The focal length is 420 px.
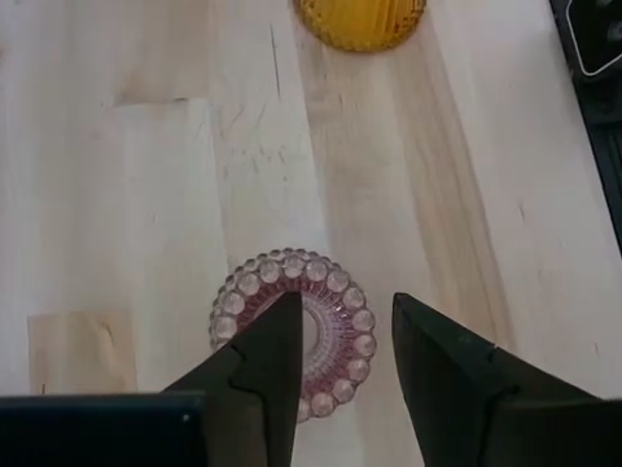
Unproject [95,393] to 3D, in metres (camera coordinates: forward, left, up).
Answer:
(0.184, 0.096, -0.071)

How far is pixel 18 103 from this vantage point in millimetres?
204

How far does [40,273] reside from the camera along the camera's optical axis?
0.19 meters

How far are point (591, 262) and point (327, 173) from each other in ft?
0.48

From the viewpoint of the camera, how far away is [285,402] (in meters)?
0.08

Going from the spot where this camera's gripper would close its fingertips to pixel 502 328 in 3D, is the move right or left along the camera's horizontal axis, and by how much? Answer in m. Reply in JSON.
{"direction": "right", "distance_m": 0.084}

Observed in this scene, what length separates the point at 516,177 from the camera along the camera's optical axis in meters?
0.22

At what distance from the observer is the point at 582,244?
0.22 metres

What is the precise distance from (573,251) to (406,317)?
6.73 inches

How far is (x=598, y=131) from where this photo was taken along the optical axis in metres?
0.23

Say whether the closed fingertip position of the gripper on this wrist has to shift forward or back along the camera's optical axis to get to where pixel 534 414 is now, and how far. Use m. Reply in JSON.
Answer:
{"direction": "back", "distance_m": 0.060}

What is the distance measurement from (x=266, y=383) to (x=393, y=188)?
6.48 inches

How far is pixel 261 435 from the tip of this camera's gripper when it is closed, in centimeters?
5.3

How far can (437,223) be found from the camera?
0.698ft

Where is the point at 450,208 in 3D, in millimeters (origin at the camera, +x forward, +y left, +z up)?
(215, -71, 13)

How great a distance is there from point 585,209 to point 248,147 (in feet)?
0.59

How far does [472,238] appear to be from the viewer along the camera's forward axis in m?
0.21

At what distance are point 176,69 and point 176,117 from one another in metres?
0.03

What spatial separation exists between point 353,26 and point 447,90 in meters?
0.06

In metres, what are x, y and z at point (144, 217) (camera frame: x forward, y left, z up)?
(0.200, 0.079, 0.008)

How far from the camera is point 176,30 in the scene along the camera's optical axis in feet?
0.72

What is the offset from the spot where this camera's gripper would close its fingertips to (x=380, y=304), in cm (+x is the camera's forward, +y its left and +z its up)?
(9.4, -2.3, -1.4)
